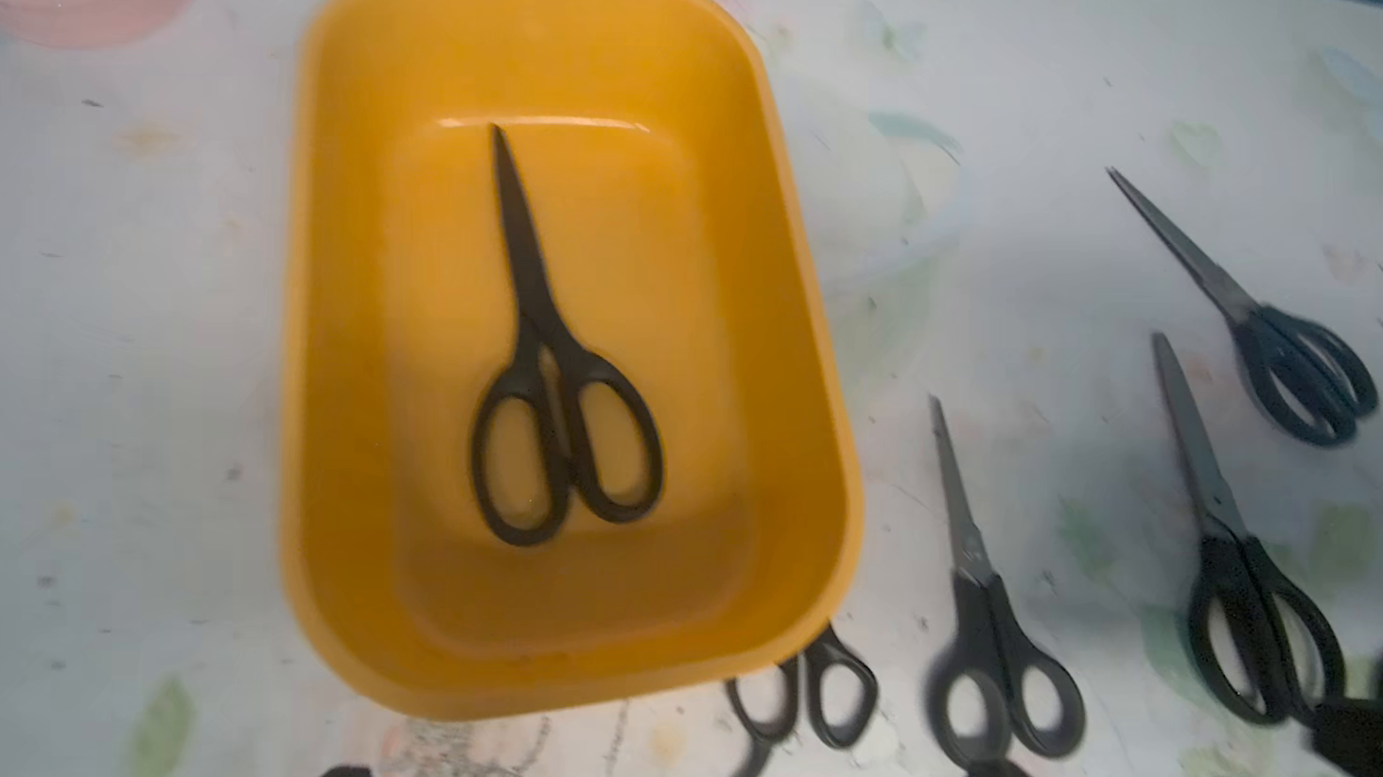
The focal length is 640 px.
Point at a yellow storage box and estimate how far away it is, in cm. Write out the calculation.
Location: (328, 394)
Opposite edges: (284, 340), (830, 340)
Span in pixels = 830 - 284 = 546 px
Actual span ≈ 16.3 cm
Depth = focal length × actual span / span in pixels = 640 × 16.3 / 546 = 19.1 cm
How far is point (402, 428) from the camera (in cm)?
23.7
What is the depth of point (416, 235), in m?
0.26
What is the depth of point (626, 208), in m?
0.28
